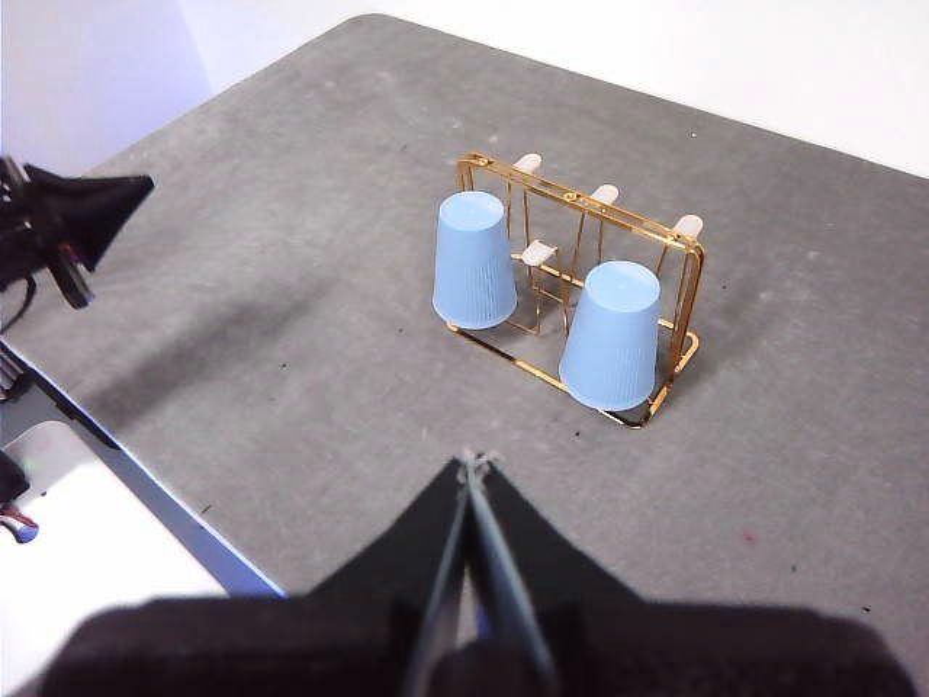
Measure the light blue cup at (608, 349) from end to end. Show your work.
Physical size ≈ 12.4 cm
Edges: (604, 410), (615, 262)
Apparent size = √((615 − 604)² + (410 − 262)²) = 148 px
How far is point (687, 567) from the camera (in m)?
0.501
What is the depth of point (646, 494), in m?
0.539
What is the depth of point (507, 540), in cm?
9.5
